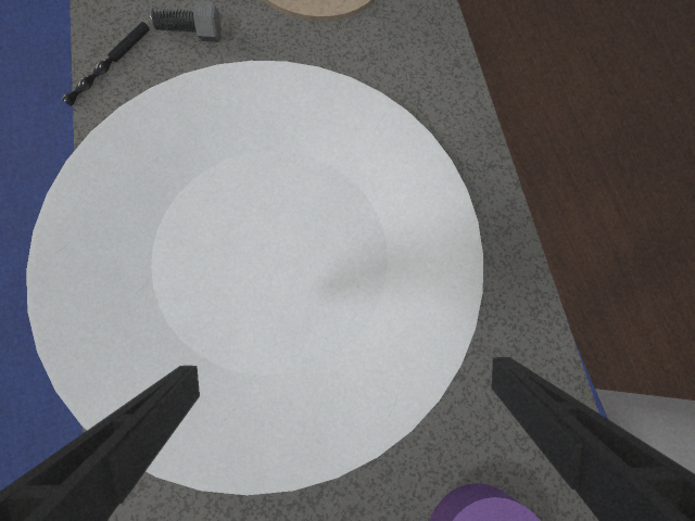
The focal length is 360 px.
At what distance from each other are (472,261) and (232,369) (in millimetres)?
136

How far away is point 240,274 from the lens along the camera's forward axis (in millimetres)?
195

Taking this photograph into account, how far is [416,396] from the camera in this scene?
0.566 feet

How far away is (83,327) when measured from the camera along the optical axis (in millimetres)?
170

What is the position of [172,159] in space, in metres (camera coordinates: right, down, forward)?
(-0.098, -0.057, 0.203)

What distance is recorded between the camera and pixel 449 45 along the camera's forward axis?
0.831 feet

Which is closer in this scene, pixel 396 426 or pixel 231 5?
pixel 396 426

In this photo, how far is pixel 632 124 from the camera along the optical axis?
1.158 m

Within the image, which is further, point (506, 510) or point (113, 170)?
point (113, 170)

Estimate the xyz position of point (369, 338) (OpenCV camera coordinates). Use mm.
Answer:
(12, 41, 191)

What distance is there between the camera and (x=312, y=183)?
0.213 m

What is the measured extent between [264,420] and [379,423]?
2.14 inches

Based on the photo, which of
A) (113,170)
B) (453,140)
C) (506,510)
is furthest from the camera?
(453,140)

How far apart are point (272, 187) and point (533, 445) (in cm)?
20.0

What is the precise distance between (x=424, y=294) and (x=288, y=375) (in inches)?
3.23

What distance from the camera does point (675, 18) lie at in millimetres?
1296

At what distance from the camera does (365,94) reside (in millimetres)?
212
